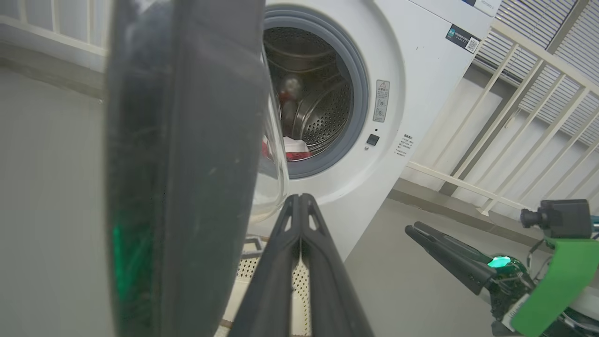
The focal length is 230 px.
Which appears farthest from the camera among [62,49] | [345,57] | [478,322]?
[62,49]

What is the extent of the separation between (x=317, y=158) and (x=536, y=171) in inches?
61.76

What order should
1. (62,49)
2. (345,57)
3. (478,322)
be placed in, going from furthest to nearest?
(62,49) > (478,322) > (345,57)

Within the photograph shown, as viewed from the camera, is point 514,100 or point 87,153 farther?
point 514,100

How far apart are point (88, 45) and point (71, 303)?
1.131 metres

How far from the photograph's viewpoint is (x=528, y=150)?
4.321 ft

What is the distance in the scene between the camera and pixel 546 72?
1155 millimetres

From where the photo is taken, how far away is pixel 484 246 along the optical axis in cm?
122.9

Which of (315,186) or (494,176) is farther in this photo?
(494,176)

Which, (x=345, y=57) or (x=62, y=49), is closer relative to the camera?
(x=345, y=57)

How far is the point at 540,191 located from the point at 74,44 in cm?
265.3

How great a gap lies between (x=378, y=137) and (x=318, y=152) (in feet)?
0.476

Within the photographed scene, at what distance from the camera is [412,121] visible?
46.6 cm

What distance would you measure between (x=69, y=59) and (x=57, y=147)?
64.9cm

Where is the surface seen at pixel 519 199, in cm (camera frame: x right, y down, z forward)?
(139.4, 21.9, 138.6)

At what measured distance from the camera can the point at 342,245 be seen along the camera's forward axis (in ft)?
2.034

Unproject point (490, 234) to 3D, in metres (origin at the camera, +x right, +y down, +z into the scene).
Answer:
(1.188, 0.431, 1.379)

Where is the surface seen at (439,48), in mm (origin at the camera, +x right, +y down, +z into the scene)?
(255, -210, 404)

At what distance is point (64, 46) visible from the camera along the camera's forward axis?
1.086 m

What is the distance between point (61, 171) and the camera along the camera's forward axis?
2.409ft

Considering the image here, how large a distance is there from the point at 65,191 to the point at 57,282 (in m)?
0.329

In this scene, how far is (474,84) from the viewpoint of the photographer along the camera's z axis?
1.320 metres

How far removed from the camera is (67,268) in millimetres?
505
